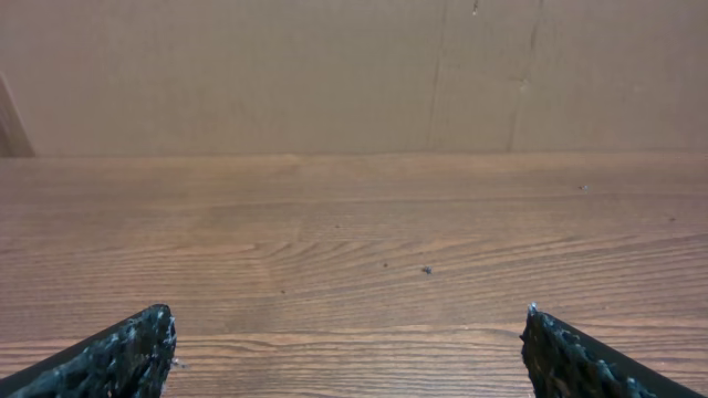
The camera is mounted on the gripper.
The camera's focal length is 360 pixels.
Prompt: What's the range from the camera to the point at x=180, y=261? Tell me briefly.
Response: 374 mm, roughly.

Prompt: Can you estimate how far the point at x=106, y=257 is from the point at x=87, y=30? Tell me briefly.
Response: Just about 364 mm.

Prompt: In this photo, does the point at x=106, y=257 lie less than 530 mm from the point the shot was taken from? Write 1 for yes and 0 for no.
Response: 1

